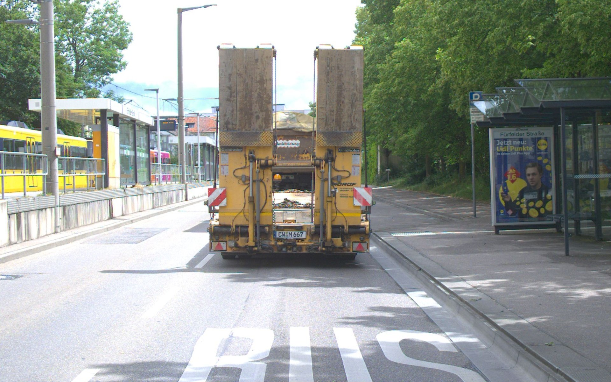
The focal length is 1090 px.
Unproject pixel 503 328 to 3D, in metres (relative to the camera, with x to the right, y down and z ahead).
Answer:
(1.79, 1.25, 9.78)

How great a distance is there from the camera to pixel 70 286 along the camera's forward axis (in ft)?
47.4

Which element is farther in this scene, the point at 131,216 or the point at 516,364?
the point at 131,216

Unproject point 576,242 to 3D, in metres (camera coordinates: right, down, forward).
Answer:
(4.88, 0.99, 19.51)

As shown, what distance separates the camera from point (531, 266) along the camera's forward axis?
50.0 feet

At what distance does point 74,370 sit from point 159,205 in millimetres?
32327

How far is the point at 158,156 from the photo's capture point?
41.6 m

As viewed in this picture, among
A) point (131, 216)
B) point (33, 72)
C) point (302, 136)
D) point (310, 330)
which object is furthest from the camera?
point (33, 72)

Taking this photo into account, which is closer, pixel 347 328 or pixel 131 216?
pixel 347 328

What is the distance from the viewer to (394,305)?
12724 mm

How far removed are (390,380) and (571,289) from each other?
15.9 ft

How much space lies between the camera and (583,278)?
44.1ft

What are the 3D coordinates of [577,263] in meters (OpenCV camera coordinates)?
(3.86, 1.07, 15.37)

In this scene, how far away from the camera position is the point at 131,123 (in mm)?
35106

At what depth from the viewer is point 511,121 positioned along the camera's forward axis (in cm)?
2079

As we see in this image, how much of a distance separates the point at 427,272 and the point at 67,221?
11.8 m

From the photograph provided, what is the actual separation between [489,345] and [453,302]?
2575 millimetres

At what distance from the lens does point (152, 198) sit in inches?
1519

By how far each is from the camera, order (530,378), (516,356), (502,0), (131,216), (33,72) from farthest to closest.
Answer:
(33,72) > (131,216) > (502,0) > (516,356) > (530,378)

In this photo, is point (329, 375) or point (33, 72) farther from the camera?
point (33, 72)

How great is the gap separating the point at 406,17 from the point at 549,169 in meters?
26.1

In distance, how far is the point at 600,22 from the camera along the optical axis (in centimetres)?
1599

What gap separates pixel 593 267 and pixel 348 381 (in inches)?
303
